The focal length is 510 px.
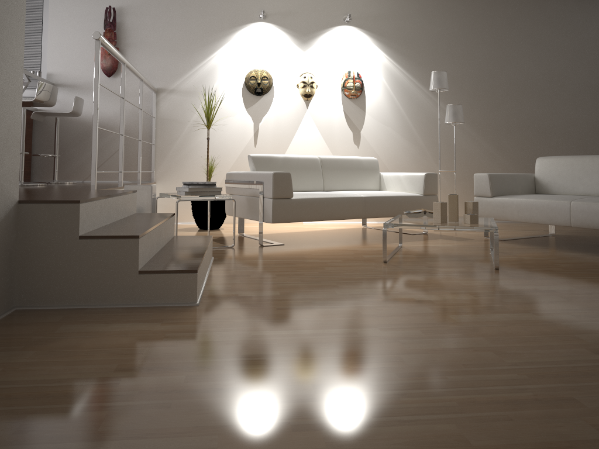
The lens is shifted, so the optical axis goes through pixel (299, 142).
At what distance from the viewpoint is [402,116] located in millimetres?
5993

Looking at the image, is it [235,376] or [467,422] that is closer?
[467,422]

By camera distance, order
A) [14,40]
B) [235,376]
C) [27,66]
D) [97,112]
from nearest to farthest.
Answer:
[235,376], [14,40], [97,112], [27,66]

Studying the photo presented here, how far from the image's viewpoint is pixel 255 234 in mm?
4747

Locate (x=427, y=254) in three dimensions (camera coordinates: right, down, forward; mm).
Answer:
(913, 797, 3660)

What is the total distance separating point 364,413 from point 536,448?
1.23ft

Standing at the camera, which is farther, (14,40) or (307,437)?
(14,40)

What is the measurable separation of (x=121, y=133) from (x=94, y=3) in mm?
2287

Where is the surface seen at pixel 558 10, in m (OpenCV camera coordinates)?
(3.18, -1.62, 6.29)

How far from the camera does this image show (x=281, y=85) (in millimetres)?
5854

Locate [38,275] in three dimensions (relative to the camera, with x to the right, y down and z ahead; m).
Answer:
(-1.10, 0.56, 2.16)

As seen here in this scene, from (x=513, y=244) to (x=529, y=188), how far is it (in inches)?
27.9

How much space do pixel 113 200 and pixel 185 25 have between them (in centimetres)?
344

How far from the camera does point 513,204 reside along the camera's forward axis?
13.7ft

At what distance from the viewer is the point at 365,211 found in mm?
4328

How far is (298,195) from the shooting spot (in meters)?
4.11

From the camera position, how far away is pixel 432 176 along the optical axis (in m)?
4.76

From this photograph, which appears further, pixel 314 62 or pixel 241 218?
pixel 314 62

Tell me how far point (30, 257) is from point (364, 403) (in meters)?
1.57

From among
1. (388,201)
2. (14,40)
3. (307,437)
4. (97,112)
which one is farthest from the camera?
(388,201)

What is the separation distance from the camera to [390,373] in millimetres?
1481

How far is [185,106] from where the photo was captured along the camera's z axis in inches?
225

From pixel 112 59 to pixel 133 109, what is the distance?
0.58 m
